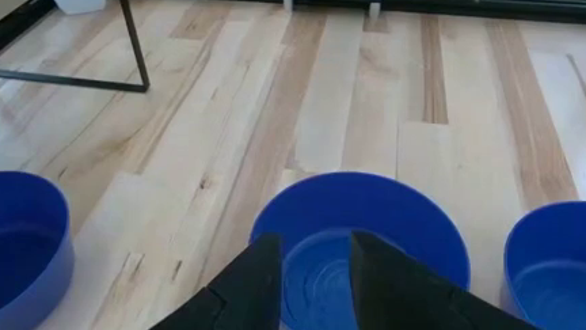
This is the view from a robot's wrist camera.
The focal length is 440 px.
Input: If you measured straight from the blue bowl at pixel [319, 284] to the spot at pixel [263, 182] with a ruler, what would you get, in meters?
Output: roughly 0.100 meters
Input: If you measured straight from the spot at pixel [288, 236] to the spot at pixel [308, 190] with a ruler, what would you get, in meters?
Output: roughly 0.033 meters
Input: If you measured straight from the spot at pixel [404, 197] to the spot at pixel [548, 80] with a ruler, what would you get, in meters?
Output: roughly 0.267 meters
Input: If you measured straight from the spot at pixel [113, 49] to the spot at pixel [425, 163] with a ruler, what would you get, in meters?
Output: roughly 0.368 meters
